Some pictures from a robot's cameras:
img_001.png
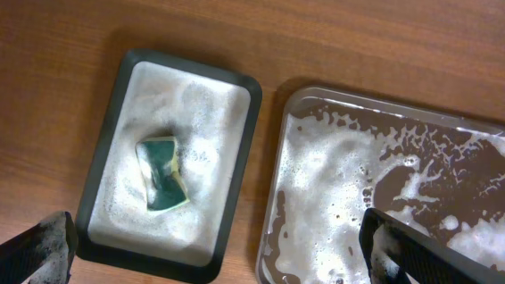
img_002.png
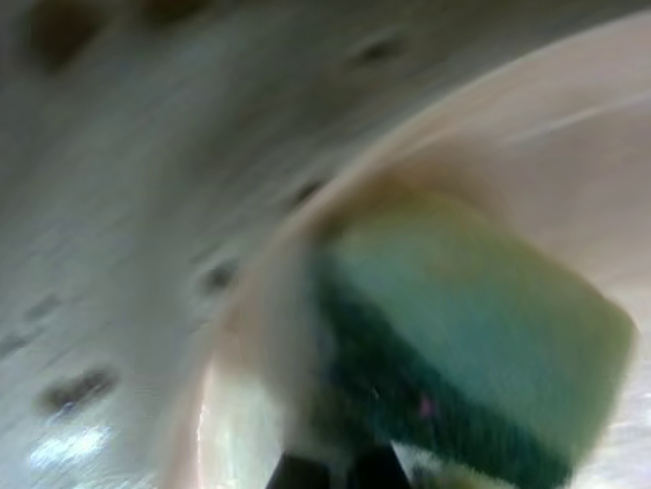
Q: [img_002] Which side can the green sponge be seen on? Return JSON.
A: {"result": "right"}
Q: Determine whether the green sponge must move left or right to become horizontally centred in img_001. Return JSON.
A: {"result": "right"}
